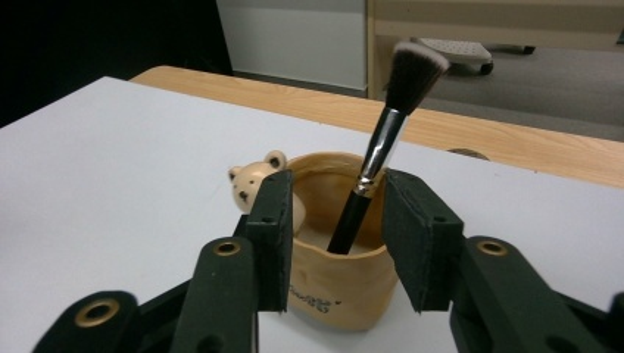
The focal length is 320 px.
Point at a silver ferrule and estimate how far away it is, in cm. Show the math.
Position in the image: (389, 128)
Endpoints: (361, 194), (396, 110)
Size in the image = √((396 − 361)² + (194 − 110)²) = 91 px
Real size ≈ 4.5 cm
Distance = focal length × real size / size in the image = 320 × 4.5 / 91 = 15.8 cm
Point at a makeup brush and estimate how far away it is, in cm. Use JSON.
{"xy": [418, 63], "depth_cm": 14.6}
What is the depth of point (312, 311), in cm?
17.2
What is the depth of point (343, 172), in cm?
18.7
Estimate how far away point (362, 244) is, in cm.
21.6
